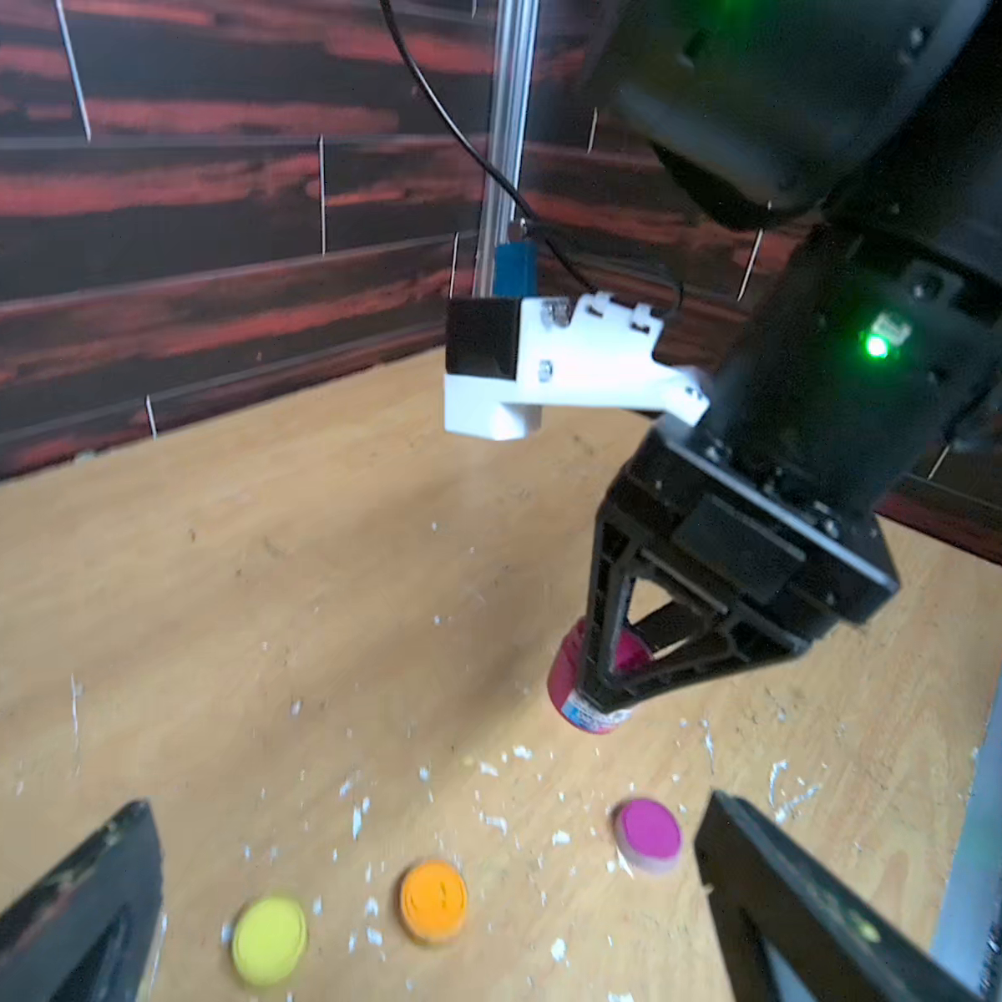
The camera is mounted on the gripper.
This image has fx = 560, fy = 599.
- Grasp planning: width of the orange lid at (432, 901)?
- Maybe 3.3 cm.
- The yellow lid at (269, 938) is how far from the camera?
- It's roughly 25.1 cm from the lens.
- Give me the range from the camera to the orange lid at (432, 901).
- The depth is 26.7 cm.
